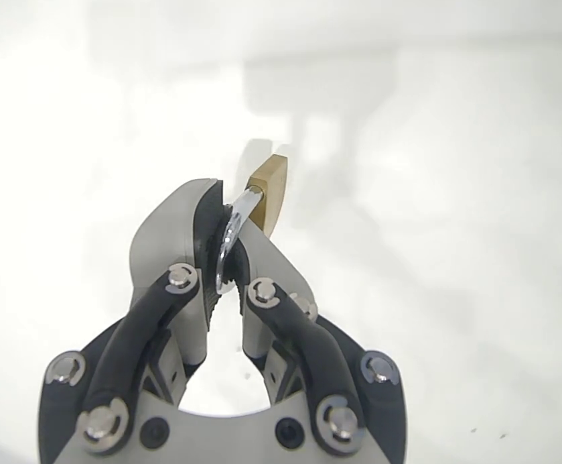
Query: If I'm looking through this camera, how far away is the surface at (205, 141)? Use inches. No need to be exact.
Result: 7
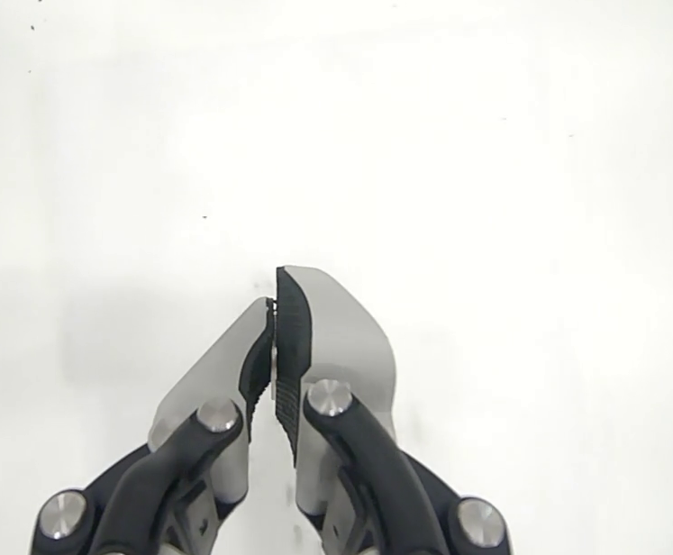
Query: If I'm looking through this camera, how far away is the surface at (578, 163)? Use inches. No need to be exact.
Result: 8
